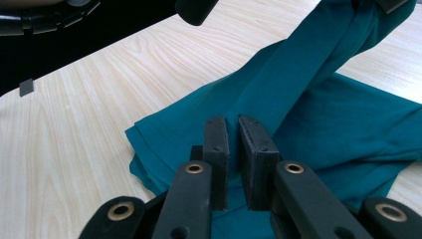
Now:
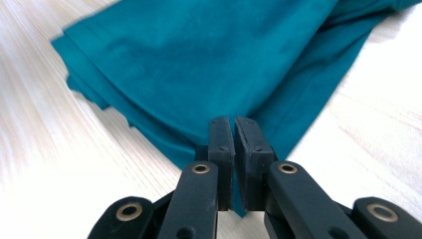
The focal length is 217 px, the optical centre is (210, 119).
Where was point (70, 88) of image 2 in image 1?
[131, 172]
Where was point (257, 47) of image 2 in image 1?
hidden
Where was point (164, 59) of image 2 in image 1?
hidden
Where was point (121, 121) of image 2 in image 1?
hidden
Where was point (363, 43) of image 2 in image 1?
[393, 186]
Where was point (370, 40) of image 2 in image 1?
[400, 184]
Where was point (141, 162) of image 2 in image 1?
out of view
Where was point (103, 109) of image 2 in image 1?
hidden
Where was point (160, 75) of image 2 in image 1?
hidden
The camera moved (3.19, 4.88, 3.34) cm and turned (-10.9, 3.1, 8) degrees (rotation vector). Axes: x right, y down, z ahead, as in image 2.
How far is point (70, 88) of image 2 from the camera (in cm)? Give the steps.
Same point in image 1: (131, 172)
Lens distortion: small
Corrected for the turn = (131, 172) rotated by (10.9, -3.1, -8) degrees = (126, 142)
Disparity in x = 126 − 70 = 56 px
Pixels from centre = 126 − 210 = -84 px
Depth = (focal length × move right − pixels from centre × move ahead) ÷ disparity = (217 × 3.19 − (-84) × 3.34) ÷ 56 = (692.23 − (-280.56)) ÷ 56 = 972.79 ÷ 56 = 17.4 cm
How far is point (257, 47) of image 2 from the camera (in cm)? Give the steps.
Same point in image 1: hidden, so can't triangulate
Depth by eye ≈ 12.2 cm
